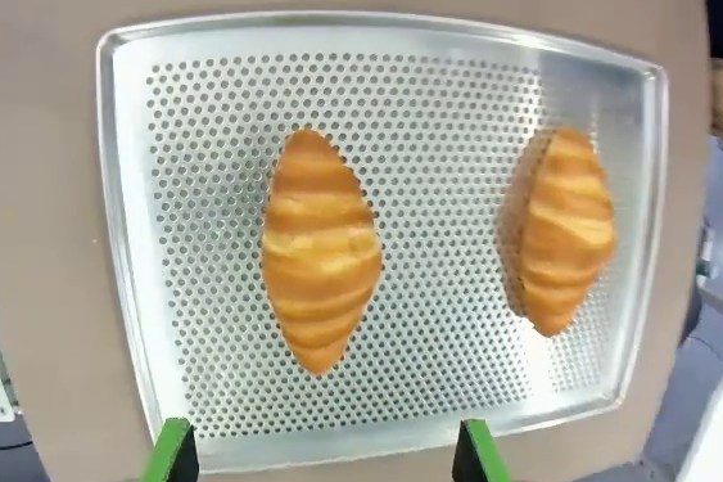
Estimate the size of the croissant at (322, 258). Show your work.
True size ~ 14.3 cm
Edge pixels: (322, 136), (322, 373)
Apparent size = 373 - 136 = 237 px
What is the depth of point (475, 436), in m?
0.121
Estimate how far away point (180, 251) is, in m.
0.281
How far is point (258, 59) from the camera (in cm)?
24.7
